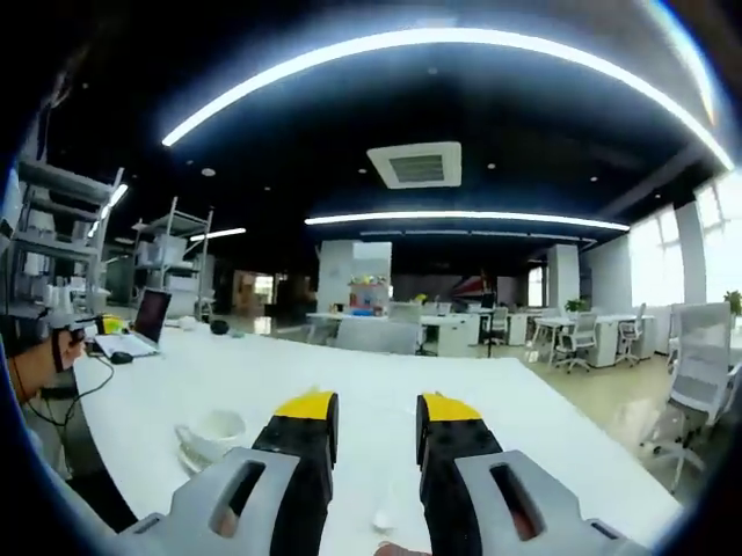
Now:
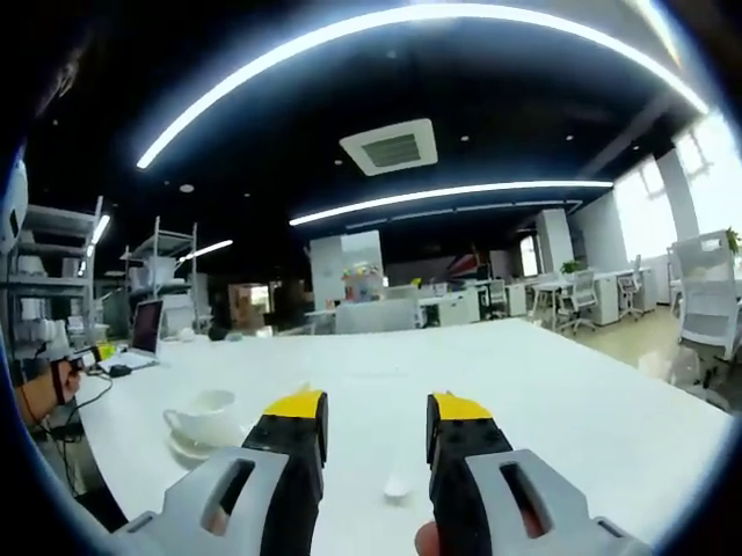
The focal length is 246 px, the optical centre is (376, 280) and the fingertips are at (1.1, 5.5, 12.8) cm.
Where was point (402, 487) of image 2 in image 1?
[388, 521]
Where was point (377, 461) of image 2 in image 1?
[368, 494]
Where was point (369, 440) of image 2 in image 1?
[362, 473]
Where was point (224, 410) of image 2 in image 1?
[236, 438]
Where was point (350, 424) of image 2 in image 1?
[346, 453]
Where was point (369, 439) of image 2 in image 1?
[362, 472]
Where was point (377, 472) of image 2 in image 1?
[367, 502]
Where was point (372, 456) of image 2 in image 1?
[364, 489]
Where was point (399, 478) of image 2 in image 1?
[385, 514]
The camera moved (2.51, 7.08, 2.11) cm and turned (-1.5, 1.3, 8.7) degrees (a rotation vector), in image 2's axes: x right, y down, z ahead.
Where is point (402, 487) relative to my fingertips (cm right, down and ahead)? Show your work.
In image 1: (388, 521)
Lens distortion: too large to triangulate
Estimated depth: about 17.5 cm
Right of the camera: about 2.5 cm
Down from the camera: about 20.2 cm
From the fingertips = (right, down, depth) - fingertips = (2.5, 20.2, 17.5) - (1.1, 5.5, 12.8) = (1.4, 14.7, 4.7) cm
Between the fingers? no
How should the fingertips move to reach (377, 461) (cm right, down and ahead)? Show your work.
In image 1: (368, 494)
Lens distortion: too large to triangulate
Estimated depth: about 22.4 cm
Right of the camera: about 0.1 cm
Down from the camera: about 20.7 cm
From the fingertips = (right, down, depth) - fingertips = (0.1, 20.7, 22.4) - (1.1, 5.5, 12.8) = (-1.0, 15.2, 9.6) cm
Between the fingers? no
